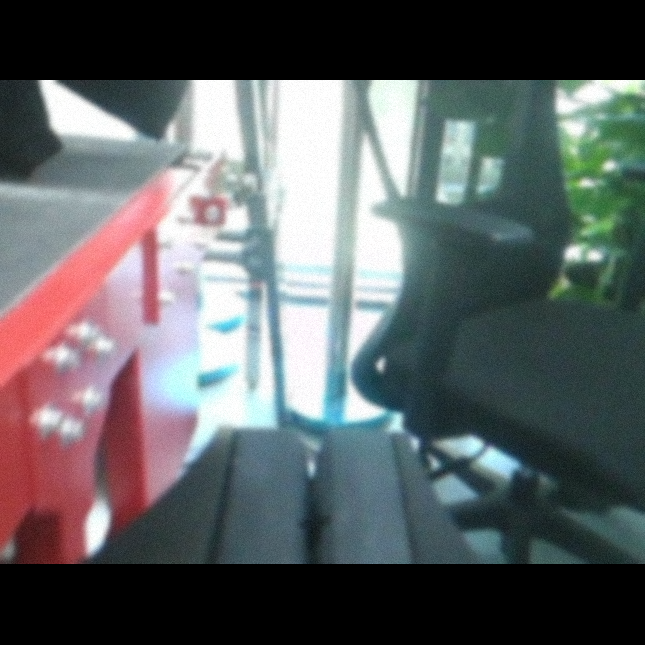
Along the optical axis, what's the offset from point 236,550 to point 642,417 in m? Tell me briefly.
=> Around 0.92 m, I think.
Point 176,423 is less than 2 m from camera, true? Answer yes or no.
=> yes
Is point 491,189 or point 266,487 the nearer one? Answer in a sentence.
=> Point 266,487 is closer to the camera.
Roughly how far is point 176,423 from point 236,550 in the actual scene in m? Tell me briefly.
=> Approximately 0.77 m.
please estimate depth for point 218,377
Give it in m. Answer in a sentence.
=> It's roughly 2.01 m from the lens.
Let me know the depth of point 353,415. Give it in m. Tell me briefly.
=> 1.79 m or so.
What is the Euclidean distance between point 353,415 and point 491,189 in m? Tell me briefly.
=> About 0.64 m, straight-line.
